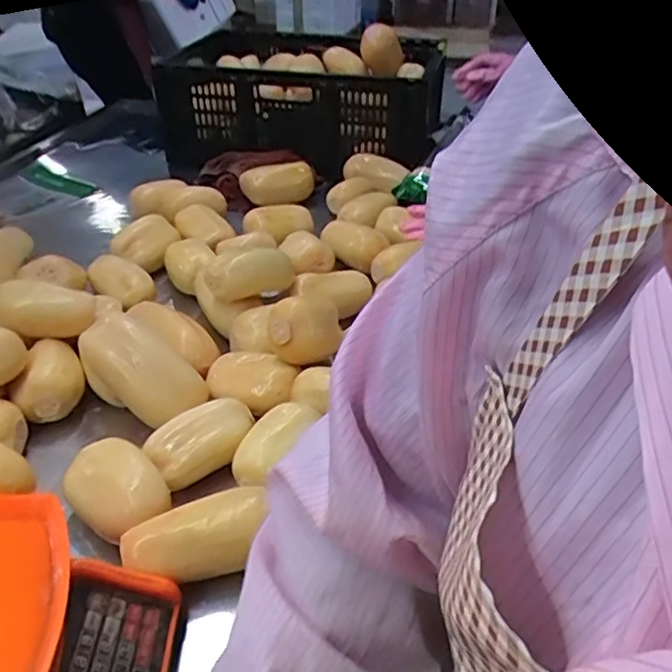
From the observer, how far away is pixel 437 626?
398 mm

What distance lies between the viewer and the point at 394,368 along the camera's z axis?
0.362 m

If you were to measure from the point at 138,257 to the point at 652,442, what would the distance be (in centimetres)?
91.0

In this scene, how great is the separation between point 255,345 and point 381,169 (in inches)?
21.80

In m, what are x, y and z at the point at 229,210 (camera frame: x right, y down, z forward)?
(-0.199, -0.232, 1.163)

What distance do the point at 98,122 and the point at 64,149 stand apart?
12.7 cm

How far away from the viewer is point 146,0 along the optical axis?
206.1cm

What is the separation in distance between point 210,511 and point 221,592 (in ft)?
0.240

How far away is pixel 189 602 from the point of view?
0.559 metres

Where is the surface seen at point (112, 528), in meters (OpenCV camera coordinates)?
(-0.217, 0.187, 0.607)

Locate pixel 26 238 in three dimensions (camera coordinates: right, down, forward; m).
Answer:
(-0.503, -0.158, 1.016)

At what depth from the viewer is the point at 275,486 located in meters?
0.431

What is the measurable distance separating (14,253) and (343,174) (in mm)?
598

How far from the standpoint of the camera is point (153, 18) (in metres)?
2.088

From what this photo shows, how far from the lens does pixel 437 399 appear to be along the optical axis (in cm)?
32.5

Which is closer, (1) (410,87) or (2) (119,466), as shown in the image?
(2) (119,466)

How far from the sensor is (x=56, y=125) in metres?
1.442

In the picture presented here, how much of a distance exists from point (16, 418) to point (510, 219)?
632 mm

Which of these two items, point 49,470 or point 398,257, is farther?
point 398,257

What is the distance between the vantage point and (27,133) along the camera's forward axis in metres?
1.431

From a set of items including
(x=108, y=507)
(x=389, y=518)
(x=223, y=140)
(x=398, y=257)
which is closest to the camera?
(x=389, y=518)

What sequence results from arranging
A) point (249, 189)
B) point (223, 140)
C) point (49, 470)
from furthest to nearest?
point (223, 140) → point (249, 189) → point (49, 470)

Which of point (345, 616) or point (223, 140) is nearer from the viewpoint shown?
point (345, 616)
